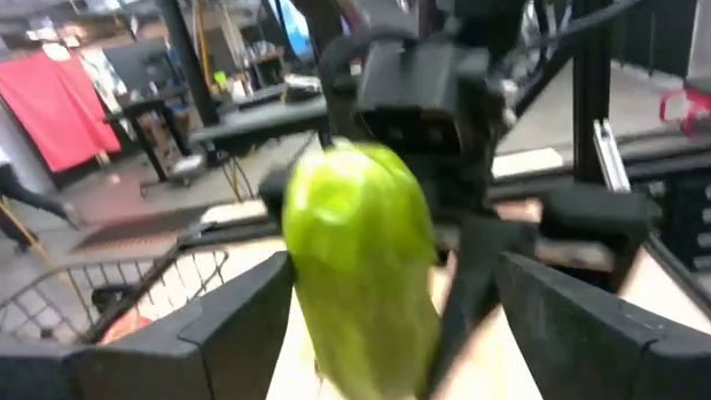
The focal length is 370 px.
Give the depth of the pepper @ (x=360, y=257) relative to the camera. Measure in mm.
100 millimeters
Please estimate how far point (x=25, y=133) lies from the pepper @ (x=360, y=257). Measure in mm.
6123 millimeters
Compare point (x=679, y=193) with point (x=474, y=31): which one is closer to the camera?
point (x=474, y=31)
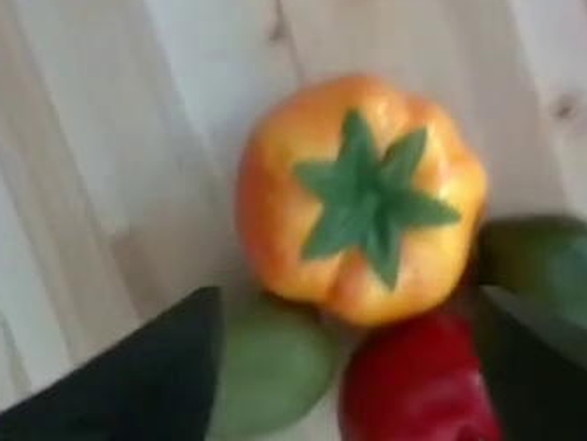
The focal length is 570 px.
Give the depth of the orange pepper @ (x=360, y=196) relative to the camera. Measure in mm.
161 millimeters
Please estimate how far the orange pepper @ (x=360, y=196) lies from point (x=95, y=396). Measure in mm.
107 millimeters
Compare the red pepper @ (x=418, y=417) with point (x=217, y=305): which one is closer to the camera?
point (x=217, y=305)
